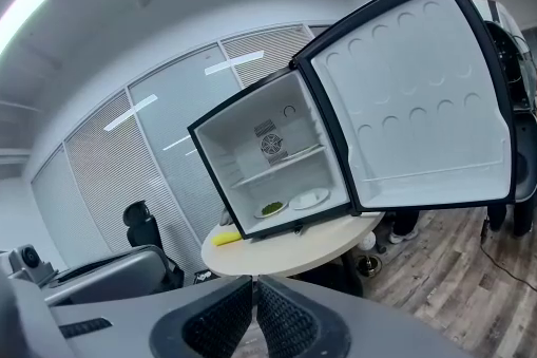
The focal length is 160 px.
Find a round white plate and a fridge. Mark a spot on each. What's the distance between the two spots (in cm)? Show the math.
Round white plate: pixel (308, 200), depth: about 54.5 cm
Fridge: pixel (392, 111), depth: about 23.8 cm
Offset in the image plane: about 20.2 cm
Depth offset = 54.5 - 23.8 = 30.7 cm
Straight-line distance = sqrt(offset in the image plane^2 + depth offset^2) = sqrt(20.2^2 + 30.7^2) = 36.7 cm
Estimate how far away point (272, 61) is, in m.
1.433
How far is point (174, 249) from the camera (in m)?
1.590
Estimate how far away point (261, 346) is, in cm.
80.5
